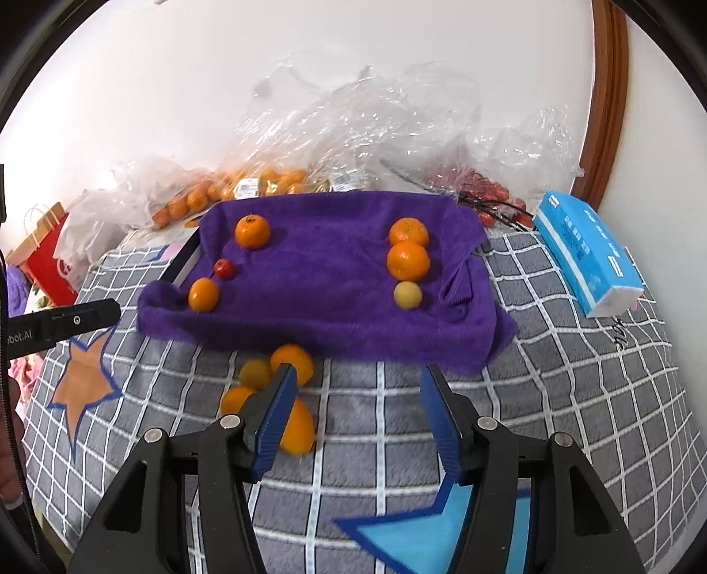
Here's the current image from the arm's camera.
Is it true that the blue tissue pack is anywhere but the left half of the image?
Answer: yes
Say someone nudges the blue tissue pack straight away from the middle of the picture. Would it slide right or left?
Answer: right
